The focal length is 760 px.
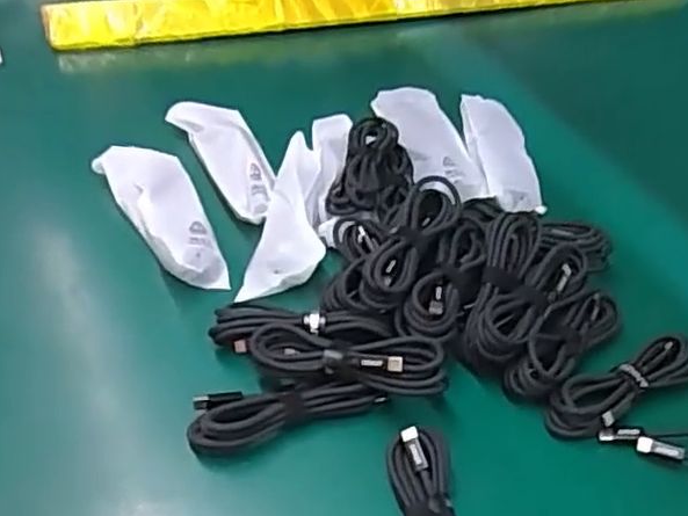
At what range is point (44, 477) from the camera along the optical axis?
2.425 feet

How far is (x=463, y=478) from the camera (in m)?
0.420

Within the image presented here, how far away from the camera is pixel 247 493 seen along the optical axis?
714 mm

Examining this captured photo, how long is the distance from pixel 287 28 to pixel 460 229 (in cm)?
39.7

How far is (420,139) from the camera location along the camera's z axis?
0.636m

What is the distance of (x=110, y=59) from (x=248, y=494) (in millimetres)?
434

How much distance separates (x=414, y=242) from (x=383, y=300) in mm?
45

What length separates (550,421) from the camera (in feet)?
1.399

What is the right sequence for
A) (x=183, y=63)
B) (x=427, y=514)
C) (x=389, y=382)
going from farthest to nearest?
1. (x=183, y=63)
2. (x=389, y=382)
3. (x=427, y=514)

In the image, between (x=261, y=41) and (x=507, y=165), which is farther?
(x=261, y=41)

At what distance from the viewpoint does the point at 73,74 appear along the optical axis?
778 mm

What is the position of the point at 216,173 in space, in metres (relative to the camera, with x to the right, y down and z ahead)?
(-0.090, -0.060, 0.571)

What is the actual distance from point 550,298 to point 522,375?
0.059 metres

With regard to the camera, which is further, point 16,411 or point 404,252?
point 16,411

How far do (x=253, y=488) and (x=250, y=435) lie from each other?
1.052 ft

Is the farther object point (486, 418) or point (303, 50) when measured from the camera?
point (303, 50)

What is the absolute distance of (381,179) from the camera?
58.4 cm

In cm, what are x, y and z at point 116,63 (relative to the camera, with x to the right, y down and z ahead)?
(-21.3, -18.3, 78.0)

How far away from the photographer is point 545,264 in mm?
481

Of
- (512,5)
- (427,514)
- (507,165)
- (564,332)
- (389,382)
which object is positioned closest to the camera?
(427,514)

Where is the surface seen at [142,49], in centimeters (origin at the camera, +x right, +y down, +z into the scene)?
(-19.0, -19.8, 78.2)

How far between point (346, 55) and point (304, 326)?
17.58 inches

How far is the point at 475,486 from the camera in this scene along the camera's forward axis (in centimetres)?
41.5
